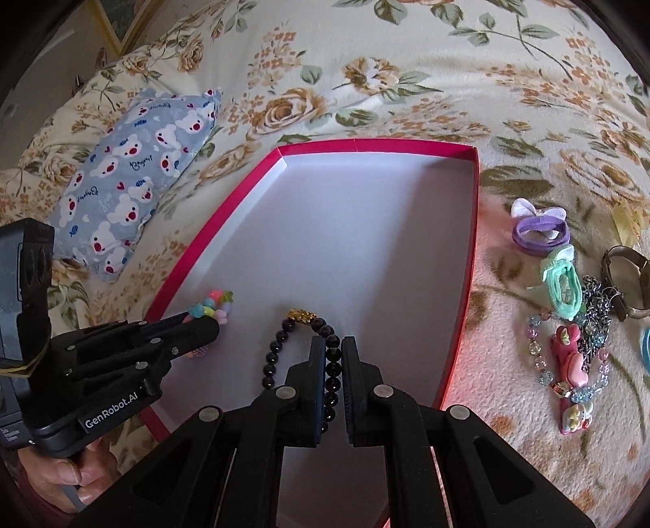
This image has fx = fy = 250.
[request] Find how much deeper the gold charm near (302, 316) is than the pink-rimmed box near (467, 284) in this image. Give it in inches.
[reply] 1.5
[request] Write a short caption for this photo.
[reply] Robot grippers handling bracelets over a pink-rimmed tray
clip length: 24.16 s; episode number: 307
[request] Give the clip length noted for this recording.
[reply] 24.16 s
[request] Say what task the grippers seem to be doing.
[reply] Moving bracelets and small accessories into or out of a tray
[request] Tell me the distance between the camera and the spot at (396, 101). Give it in inches.
[reply] 12.8
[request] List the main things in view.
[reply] Grippers, pink-rimmed tray, black beaded bracelet, colourful beaded accessory, hair ties, watch-like band, pink charm, small pillow, floral bedding, part of a hand
